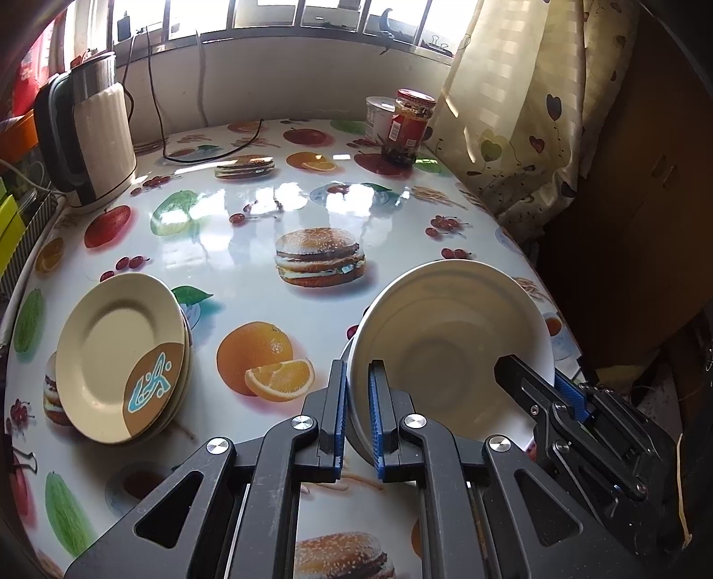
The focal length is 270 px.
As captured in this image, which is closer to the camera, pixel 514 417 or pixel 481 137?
pixel 514 417

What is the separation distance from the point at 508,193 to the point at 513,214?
54 mm

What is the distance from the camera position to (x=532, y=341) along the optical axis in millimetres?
129

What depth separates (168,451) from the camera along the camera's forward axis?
0.482ft

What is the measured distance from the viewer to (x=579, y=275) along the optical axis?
706 mm

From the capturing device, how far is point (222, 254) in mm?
257

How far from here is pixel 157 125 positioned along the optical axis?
1.249 ft

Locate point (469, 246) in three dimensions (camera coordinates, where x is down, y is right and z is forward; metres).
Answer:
(-0.069, 0.154, 0.340)

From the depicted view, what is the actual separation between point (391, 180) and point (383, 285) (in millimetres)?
213

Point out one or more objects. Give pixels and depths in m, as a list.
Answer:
- white bowl (450, 343): 0.155 m
- curtain (513, 112): 0.399 m
- counter (268, 209): 0.307 m

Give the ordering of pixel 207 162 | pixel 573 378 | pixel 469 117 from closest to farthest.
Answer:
1. pixel 573 378
2. pixel 207 162
3. pixel 469 117

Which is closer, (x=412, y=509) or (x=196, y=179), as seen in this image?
(x=412, y=509)

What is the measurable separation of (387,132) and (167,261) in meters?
0.423

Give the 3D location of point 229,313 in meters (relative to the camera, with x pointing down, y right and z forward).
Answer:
(0.014, -0.110, 0.223)

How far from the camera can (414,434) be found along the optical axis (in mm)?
71

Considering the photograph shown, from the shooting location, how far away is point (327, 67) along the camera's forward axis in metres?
0.432

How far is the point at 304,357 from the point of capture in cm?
21.6

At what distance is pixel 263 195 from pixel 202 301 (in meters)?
0.169
